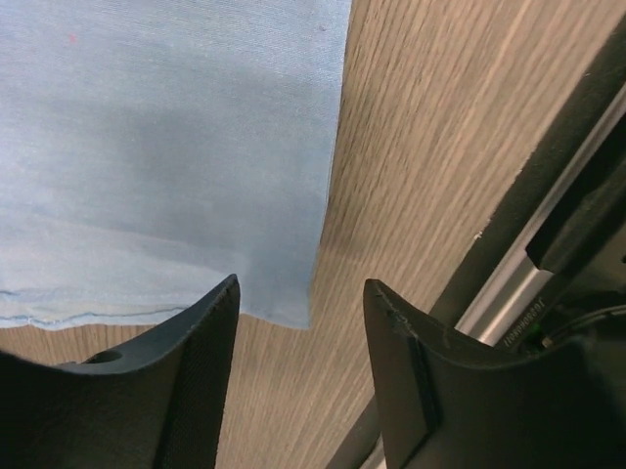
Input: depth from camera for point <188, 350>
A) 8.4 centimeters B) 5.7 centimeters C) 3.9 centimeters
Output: A
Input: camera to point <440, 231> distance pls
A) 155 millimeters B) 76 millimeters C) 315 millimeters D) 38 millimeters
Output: A
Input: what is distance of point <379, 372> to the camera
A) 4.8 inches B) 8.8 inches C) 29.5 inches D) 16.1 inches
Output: A
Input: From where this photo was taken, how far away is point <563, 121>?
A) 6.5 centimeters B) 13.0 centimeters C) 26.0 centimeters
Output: B
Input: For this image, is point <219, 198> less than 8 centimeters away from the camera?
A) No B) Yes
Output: A
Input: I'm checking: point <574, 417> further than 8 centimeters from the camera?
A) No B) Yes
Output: A
